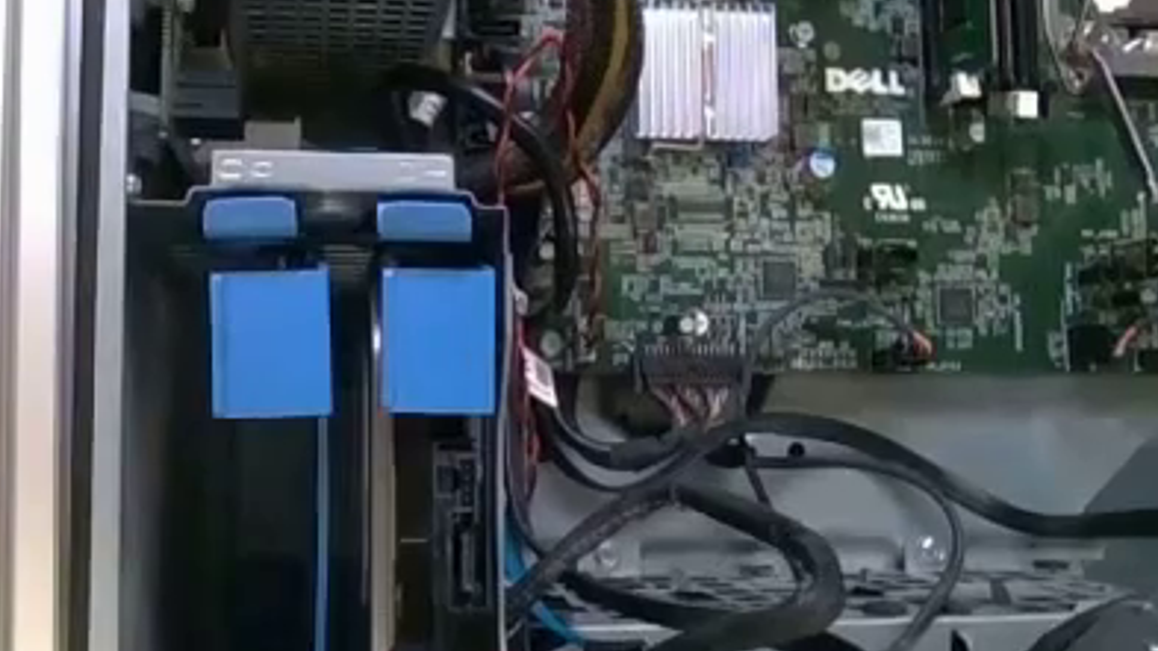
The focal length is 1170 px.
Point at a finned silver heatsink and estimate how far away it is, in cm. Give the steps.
Position in the image: (708, 72)
Edge pixels: (708, 4), (708, 139)
Apparent size = 139 - 4 = 135 px
Actual size ≈ 4.2 cm
Depth = focal length * actual size / apparent size = 1170 * 4.2 / 135 = 36.4 cm
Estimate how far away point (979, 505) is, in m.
0.355
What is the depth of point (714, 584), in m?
0.346
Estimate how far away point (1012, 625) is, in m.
0.275
